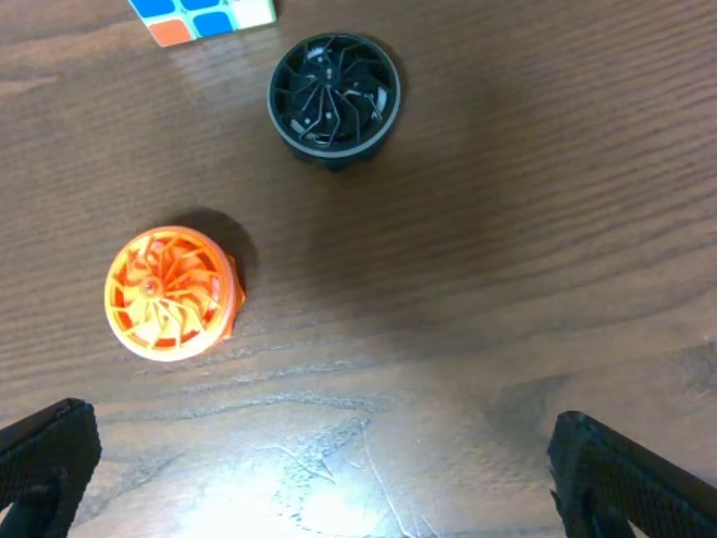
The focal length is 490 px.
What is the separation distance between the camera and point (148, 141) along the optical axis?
21.2 centimetres

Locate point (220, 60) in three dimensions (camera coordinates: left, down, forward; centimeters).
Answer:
(6.3, -9.5, 21.5)

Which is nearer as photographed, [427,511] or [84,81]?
[427,511]

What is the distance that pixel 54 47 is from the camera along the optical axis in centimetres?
22.0

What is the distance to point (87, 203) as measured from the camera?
0.209 metres

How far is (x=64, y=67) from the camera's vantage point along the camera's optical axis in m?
0.218

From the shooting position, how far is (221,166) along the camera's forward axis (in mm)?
209

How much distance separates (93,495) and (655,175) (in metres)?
0.264

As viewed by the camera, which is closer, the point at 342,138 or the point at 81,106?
the point at 342,138

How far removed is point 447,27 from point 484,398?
0.515 ft

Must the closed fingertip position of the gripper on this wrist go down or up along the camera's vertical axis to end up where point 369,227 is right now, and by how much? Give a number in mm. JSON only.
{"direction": "up", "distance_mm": 52}

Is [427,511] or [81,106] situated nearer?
[427,511]

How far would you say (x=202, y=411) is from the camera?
196 mm

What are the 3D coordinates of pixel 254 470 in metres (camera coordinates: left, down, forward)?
(0.042, 0.081, 0.193)

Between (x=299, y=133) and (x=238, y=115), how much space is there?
0.042 metres

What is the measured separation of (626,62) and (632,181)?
2.02 inches

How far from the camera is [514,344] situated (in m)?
0.196

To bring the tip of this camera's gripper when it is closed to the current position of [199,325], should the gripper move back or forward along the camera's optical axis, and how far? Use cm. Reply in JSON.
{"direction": "forward", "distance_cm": 8.2}

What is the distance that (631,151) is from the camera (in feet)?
0.667

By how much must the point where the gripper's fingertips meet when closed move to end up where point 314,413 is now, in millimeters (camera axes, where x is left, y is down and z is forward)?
(10, 24, 100)

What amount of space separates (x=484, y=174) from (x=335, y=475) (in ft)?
0.447

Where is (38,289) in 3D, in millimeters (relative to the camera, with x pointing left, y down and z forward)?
(144, 9, 205)

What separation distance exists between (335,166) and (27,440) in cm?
15.2

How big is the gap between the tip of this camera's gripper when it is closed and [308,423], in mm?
105

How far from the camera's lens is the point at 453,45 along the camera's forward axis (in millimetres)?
212
